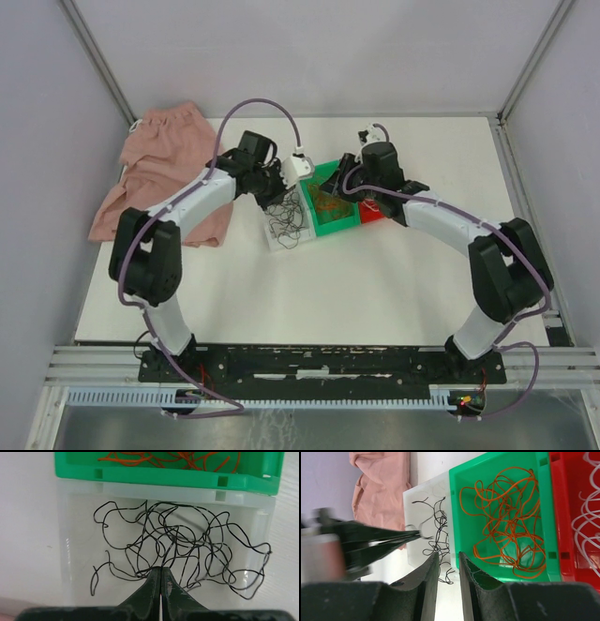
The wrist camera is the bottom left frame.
1. I need to know: is the green bin at (159, 478) over 8 cm from the camera? Yes or no?
yes
2. Can you tell if the surface at (104, 582) is closer to the camera than the surface at (198, 528)? Yes or no?
no
3. Estimate the distance from the camera to the surface at (66, 486). Tell me briefly.
I'd estimate 16 cm.
4. The surface at (7, 579) nearer to the lens than the surface at (120, 519)? Yes or no?
no
5. How far would I have to move to get from the surface at (199, 507) to the green bin at (159, 478) in a straight line? Tell me briefly.
Around 8 cm.
6. closest to cam between the surface at (199, 507) and the surface at (131, 582)? Tell me briefly.
The surface at (199, 507) is nearer.
